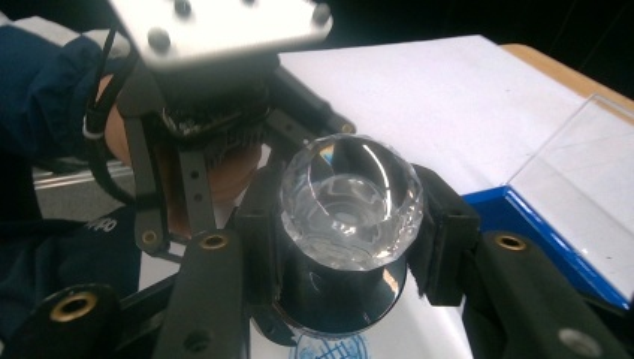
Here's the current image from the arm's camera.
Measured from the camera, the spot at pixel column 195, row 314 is 0.052 metres away.
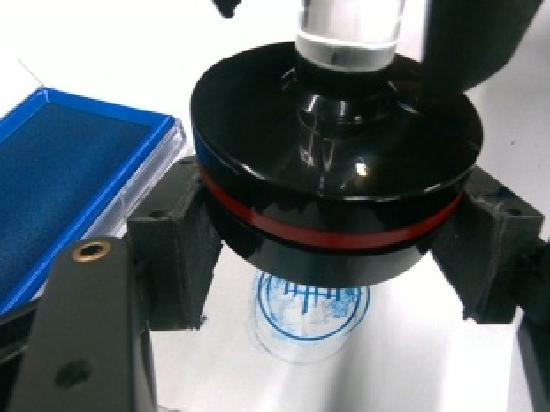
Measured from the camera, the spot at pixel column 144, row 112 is 0.193 metres away.
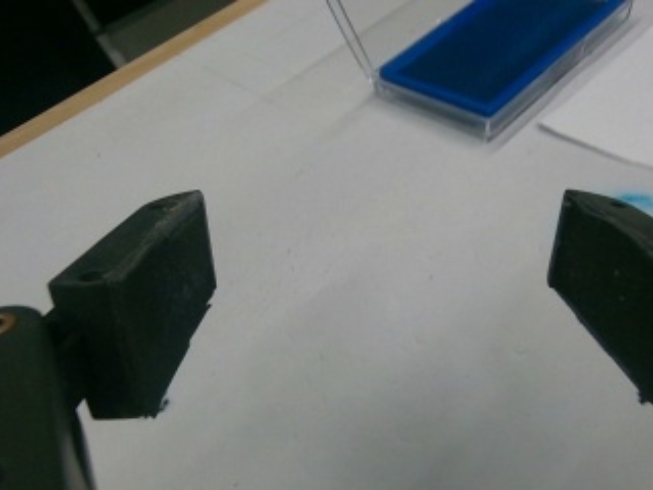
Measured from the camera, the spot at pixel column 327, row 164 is 0.248 metres away.
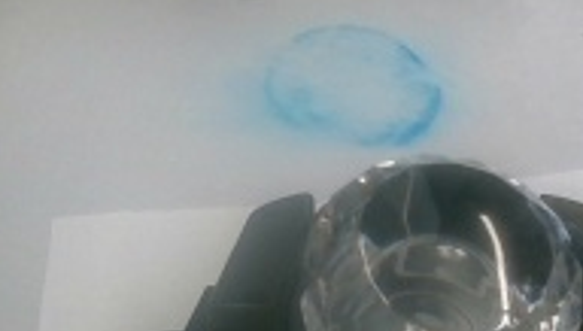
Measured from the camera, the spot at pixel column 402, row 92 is 0.182 metres away.
